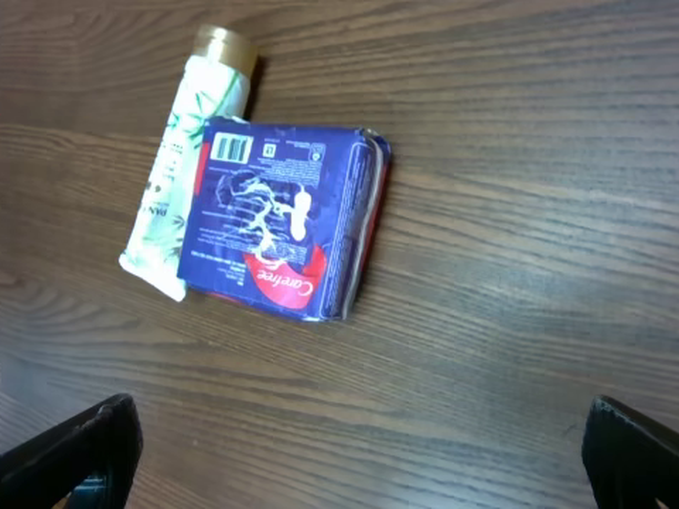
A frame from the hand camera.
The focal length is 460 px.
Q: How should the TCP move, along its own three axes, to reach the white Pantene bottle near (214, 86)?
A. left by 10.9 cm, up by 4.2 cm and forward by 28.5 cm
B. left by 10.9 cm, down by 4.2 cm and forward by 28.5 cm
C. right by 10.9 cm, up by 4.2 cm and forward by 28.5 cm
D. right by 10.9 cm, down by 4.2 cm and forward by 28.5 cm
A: A
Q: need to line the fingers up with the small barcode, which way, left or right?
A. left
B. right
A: A
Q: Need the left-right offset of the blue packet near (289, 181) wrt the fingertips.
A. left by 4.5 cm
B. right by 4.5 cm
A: A
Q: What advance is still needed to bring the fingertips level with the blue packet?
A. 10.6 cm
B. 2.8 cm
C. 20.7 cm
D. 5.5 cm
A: C
